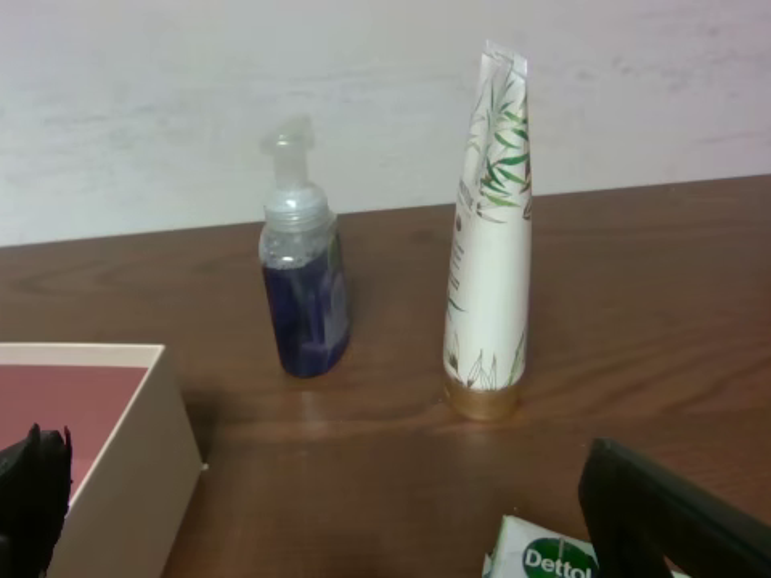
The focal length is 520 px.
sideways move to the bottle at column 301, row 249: Left by 1.5 cm.
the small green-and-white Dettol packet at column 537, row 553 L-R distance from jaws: Right by 8.9 cm.
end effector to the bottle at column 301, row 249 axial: 23.4 cm.
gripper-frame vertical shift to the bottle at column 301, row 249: Down by 4.3 cm.
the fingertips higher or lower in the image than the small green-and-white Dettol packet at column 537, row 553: Higher.
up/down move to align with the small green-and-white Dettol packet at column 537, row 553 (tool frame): Down by 12.0 cm.
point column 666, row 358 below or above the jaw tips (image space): Above.
